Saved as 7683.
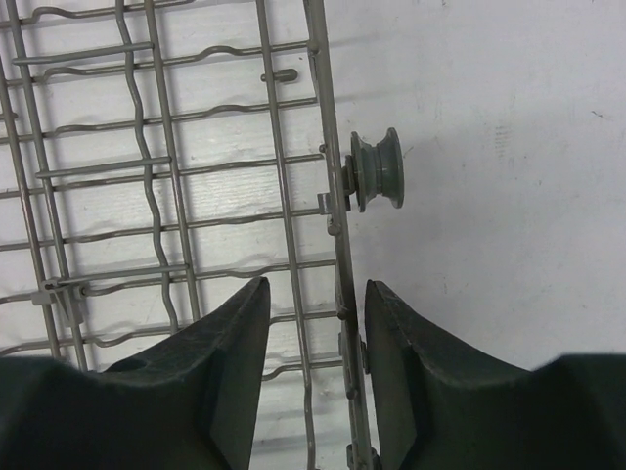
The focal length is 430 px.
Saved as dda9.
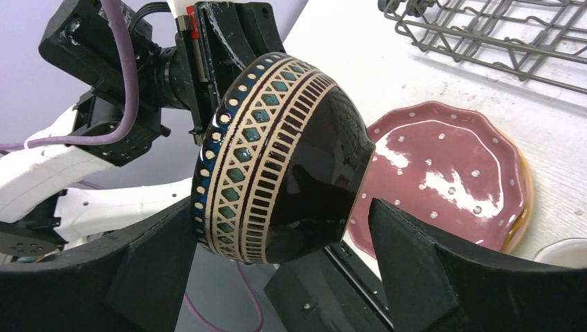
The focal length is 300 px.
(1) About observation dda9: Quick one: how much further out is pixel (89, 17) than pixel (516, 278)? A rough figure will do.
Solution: 155 mm.
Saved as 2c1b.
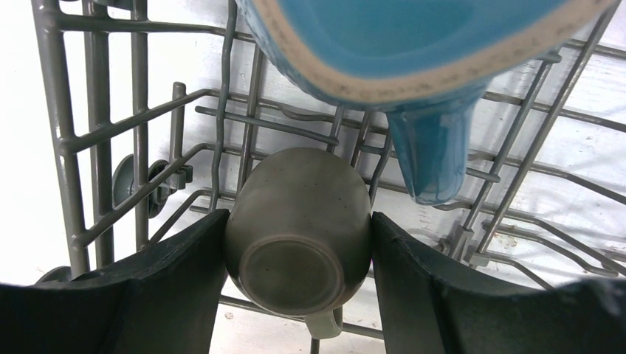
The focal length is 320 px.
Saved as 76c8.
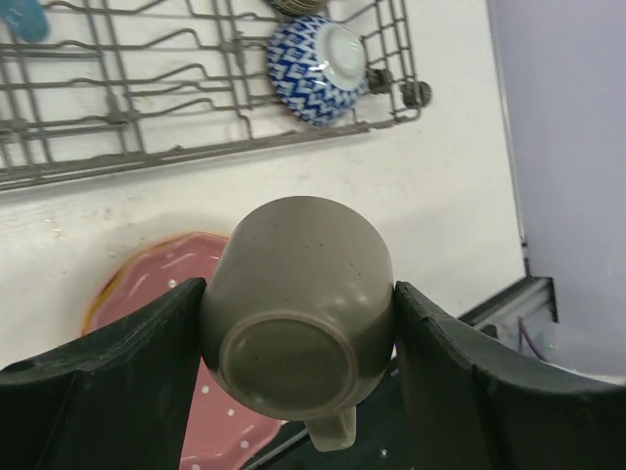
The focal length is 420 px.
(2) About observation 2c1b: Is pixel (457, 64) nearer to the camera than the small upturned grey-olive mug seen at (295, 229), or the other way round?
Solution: Pixel (457, 64).
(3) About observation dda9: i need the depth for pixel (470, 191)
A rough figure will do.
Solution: 314 mm.
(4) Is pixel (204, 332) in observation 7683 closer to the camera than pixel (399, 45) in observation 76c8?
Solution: Yes.
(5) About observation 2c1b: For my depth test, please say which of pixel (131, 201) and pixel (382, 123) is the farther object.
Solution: Pixel (382, 123).
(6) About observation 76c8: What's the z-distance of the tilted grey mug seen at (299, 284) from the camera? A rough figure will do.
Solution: 113 mm.
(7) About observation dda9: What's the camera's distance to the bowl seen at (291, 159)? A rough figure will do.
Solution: 113 mm.
